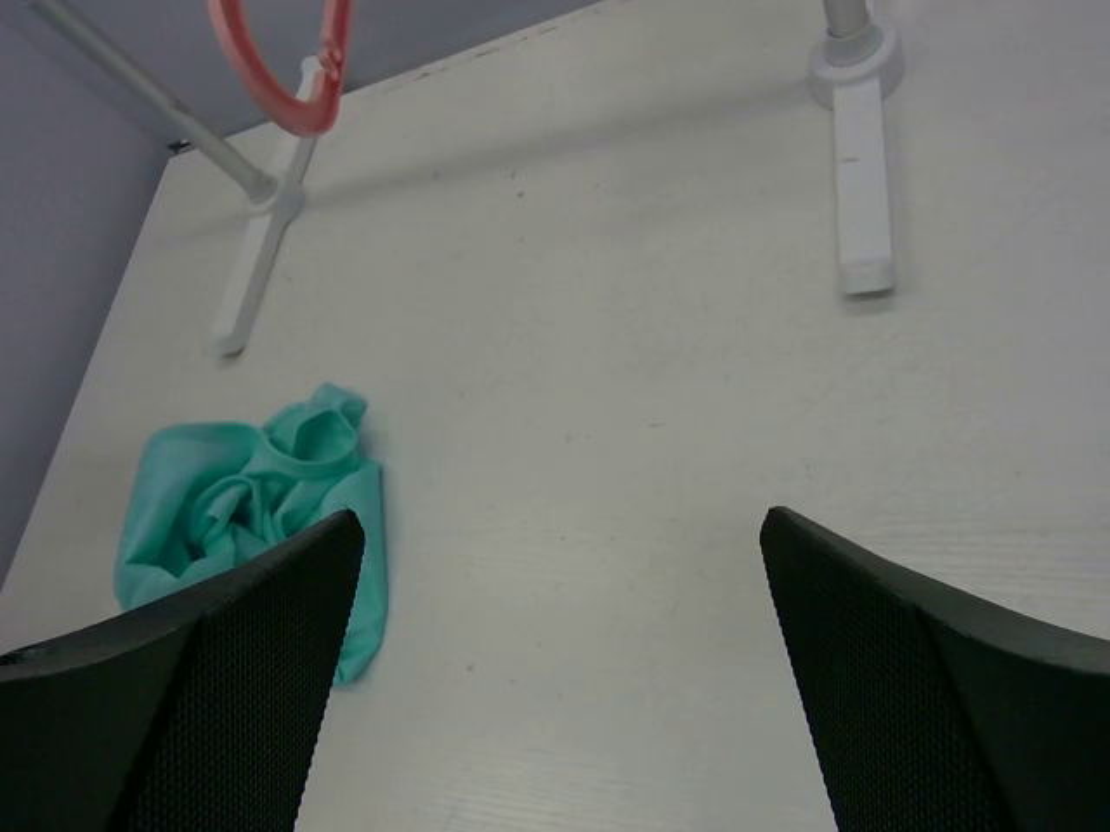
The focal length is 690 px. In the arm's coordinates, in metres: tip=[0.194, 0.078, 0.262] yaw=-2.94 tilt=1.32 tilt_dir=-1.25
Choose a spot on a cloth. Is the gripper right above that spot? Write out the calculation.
Cloth: at (226, 489)
Going straight down, the gripper lands at: (782, 637)
Error right in the image ~ -0.363 m
Error up in the image ~ 0.114 m
Image right, in the arm's axes = (cos(yaw), sin(yaw)) = (cos(-2.94), sin(-2.94)) = (-0.980, -0.200)
Image up, in the arm's axes = (-sin(yaw), cos(yaw)) = (0.200, -0.980)
Move = error right * image right + error up * image up = -0.363 * (-0.980, -0.200) + 0.114 * (0.200, -0.980) = (0.379, -0.039) m
Goal = tip + move = (0.194, 0.078) + (0.379, -0.039) = (0.573, 0.039) m
Length of the move = sqrt(0.379**2 + (-0.039)**2) = 0.381 m
Lined up (within 0.02 m)? 0.381 >= 0.02, so no
